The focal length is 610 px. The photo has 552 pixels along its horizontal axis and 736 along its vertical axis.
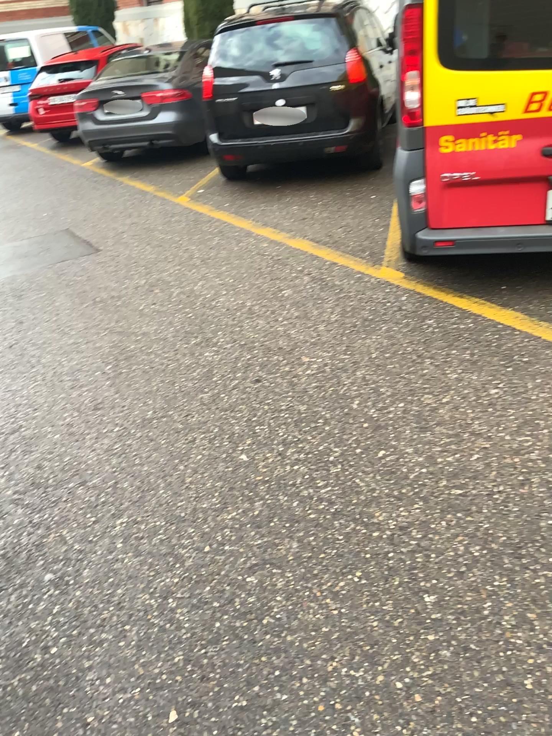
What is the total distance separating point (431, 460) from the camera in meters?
2.30

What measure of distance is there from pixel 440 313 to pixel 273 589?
200 centimetres

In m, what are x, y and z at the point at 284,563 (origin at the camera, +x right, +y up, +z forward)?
(0.03, -0.65, 1.95)

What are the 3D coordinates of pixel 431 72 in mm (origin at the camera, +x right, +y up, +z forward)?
(774, 1426, 3021)

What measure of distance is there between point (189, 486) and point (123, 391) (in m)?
0.88

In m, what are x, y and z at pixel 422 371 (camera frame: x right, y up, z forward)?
(0.69, -0.05, 2.87)

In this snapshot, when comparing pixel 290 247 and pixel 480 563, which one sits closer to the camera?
pixel 480 563

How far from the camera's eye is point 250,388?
291 centimetres

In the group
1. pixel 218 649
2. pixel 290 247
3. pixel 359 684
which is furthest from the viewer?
pixel 290 247

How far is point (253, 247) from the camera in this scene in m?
4.74

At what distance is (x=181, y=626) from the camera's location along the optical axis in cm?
179

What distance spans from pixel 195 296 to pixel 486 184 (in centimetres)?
189

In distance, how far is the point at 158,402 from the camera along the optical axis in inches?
114

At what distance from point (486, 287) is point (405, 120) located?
1099 mm

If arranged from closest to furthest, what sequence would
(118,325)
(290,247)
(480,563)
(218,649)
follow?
(218,649) < (480,563) < (118,325) < (290,247)

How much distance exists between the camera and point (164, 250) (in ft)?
16.1

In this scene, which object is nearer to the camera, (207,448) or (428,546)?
(428,546)

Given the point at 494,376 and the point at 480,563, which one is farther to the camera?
the point at 494,376

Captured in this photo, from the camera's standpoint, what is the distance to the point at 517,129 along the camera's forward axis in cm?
302

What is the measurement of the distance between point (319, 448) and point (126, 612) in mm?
955

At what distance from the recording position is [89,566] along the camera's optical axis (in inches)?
80.4

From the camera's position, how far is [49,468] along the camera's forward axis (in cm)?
254

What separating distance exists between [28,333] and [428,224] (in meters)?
2.47
